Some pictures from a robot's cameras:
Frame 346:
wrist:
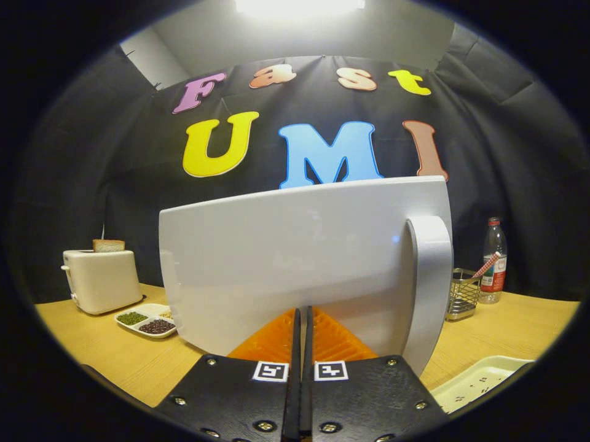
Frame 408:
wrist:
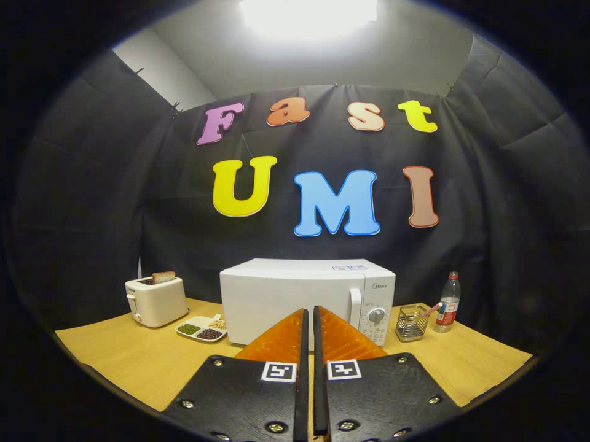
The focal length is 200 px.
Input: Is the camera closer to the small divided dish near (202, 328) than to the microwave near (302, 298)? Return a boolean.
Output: false
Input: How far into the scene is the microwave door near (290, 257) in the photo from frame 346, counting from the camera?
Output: 0.157m
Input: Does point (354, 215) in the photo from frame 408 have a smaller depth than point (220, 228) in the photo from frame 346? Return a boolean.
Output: false
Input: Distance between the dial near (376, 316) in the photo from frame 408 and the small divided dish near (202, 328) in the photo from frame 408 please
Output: 0.499m
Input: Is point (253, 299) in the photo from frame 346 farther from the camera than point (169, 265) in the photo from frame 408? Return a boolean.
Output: false
